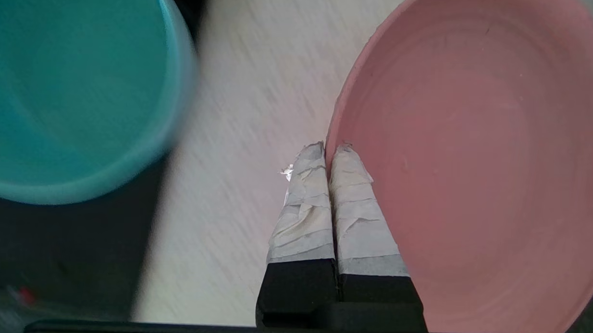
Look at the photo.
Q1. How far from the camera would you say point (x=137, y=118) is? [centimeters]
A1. 18.5 cm

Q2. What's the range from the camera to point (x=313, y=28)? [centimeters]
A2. 18.2 cm

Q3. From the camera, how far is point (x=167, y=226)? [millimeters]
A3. 193 mm

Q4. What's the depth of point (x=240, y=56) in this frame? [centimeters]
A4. 18.2 cm

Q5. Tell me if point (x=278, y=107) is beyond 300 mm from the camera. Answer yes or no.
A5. no

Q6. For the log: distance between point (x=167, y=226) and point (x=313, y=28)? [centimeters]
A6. 14.9 cm

